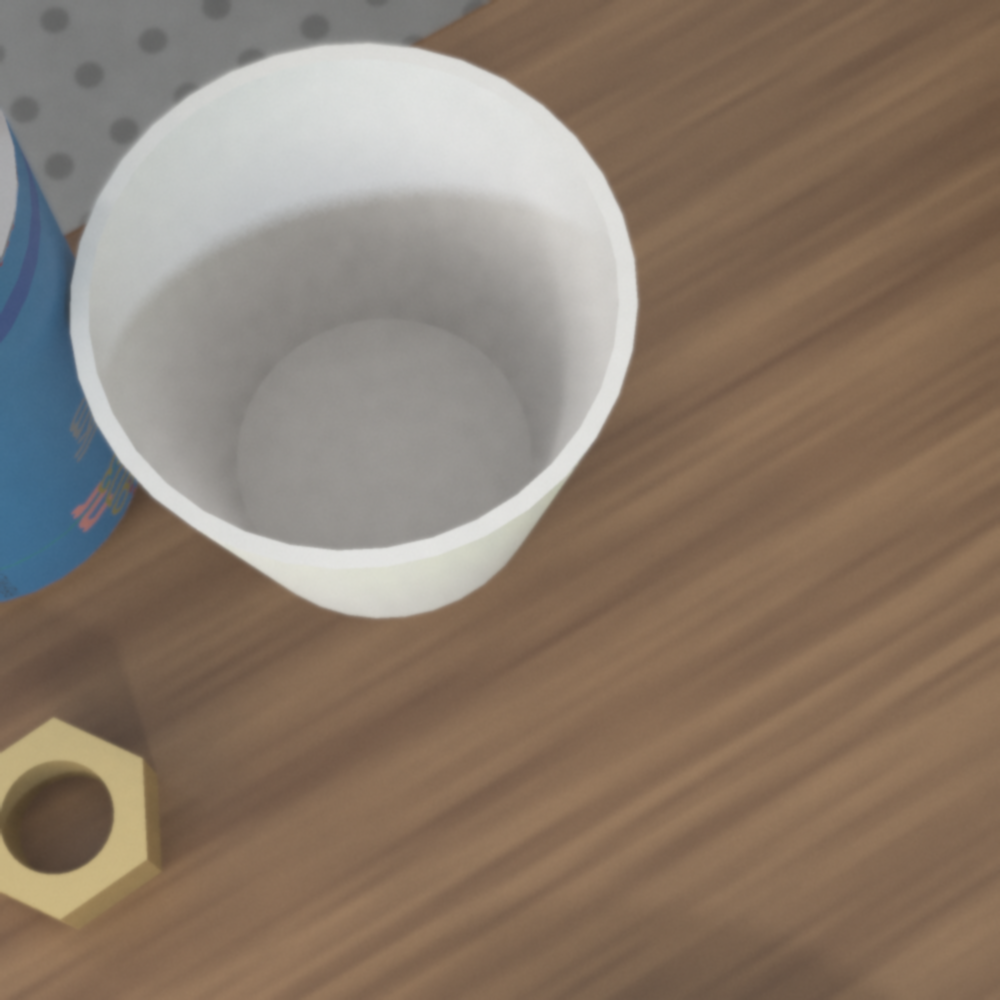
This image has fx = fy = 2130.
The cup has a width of 92 millimetres.
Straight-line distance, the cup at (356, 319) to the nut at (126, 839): 114 millimetres.
